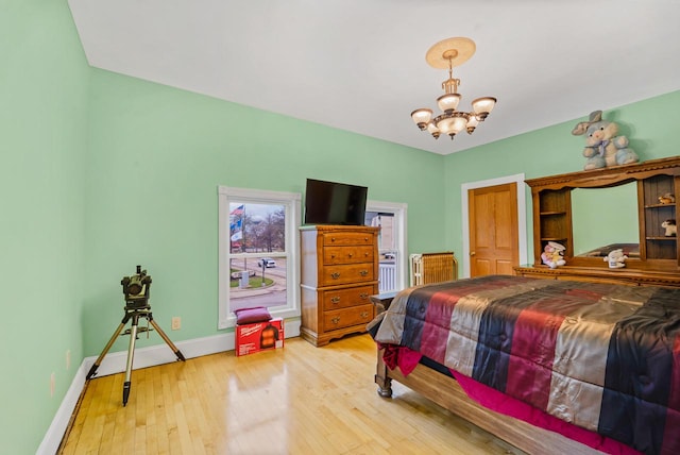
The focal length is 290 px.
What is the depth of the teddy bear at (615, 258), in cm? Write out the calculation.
Edge pixels: (603, 258), (626, 258)
Physical size: about 27.0 cm
Size in pixels = 626 - 603 = 23 px
Distance = focal length * physical size / size in pixels = 290 * 27.0 / 23 = 340.4 cm
